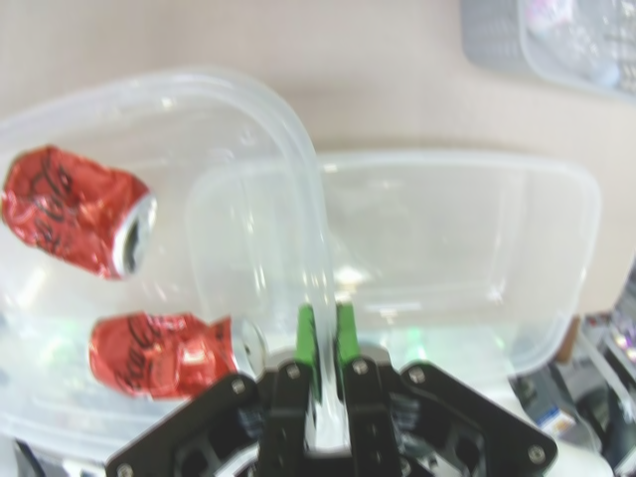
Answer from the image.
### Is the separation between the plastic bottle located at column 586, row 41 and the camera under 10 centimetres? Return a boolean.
false

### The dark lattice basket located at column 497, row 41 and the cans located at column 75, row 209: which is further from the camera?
dark lattice basket

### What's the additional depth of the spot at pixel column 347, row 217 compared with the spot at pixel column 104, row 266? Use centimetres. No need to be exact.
18

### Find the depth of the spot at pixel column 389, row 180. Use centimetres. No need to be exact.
32

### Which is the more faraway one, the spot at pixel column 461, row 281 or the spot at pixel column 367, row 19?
spot at pixel column 461, row 281

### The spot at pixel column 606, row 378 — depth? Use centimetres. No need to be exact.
117

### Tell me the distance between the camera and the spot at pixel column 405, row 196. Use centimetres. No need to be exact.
33

